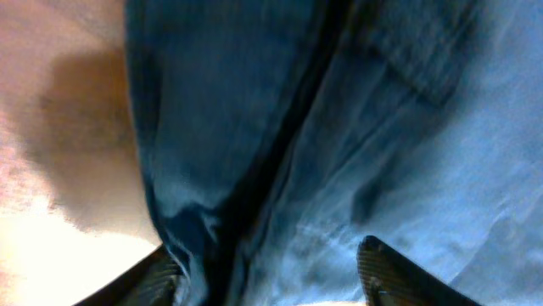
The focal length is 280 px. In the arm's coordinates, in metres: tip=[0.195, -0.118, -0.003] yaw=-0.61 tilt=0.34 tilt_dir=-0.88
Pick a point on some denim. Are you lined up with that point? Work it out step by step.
Denim: pixel (271, 170)
Where the gripper would land: (265, 240)
Error right in the image ≈ 0.003 m
Error up in the image ≈ 0.029 m
Image right, in the arm's axes = (cos(yaw), sin(yaw)) = (cos(-0.61), sin(-0.61)) = (0.820, -0.573)
Image up, in the arm's axes = (-sin(yaw), cos(yaw)) = (0.573, 0.820)
Move = error right × image right + error up × image up = 0.003 × (0.820, -0.573) + 0.029 × (0.573, 0.820) = (0.019, 0.022) m
Goal = tip + move = (0.195, -0.118) + (0.019, 0.022) = (0.214, -0.096) m
Length of the move = √(0.019² + 0.022²) = 0.029 m
Lined up (within 0.02 m)? 0.029 ≥ 0.02, so no
